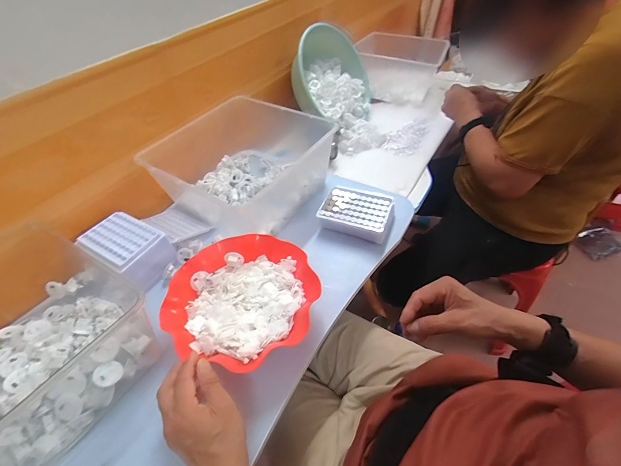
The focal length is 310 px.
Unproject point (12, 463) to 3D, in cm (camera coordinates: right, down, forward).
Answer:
(-34.9, 26.9, 35.9)

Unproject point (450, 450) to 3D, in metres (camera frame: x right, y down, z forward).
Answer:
(0.137, 0.212, 0.299)

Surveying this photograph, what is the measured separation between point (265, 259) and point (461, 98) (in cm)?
67.1

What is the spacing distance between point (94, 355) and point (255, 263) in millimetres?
244

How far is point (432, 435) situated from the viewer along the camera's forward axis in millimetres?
320

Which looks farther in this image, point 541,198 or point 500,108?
point 500,108

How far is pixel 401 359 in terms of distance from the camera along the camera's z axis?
50.8 centimetres

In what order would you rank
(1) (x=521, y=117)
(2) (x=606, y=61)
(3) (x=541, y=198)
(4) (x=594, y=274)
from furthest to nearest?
(4) (x=594, y=274) > (3) (x=541, y=198) > (1) (x=521, y=117) > (2) (x=606, y=61)

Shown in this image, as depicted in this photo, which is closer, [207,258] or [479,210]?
[207,258]

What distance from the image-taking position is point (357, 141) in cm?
87.4

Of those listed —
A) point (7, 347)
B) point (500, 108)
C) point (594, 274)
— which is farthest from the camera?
point (594, 274)

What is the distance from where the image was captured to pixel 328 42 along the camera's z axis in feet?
2.891

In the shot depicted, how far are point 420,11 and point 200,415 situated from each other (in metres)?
1.842

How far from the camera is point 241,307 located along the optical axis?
465 mm

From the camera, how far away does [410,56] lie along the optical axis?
48.15 inches

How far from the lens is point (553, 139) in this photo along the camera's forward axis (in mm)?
603

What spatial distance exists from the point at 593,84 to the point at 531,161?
152mm

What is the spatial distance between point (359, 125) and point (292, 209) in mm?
422

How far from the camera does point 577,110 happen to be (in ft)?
1.827

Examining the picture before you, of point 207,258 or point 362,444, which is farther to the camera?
point 207,258

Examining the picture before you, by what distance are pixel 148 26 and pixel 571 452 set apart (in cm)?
172.7

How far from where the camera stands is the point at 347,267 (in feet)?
1.836

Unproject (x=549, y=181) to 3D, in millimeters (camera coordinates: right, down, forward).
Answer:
(522, -112, 670)
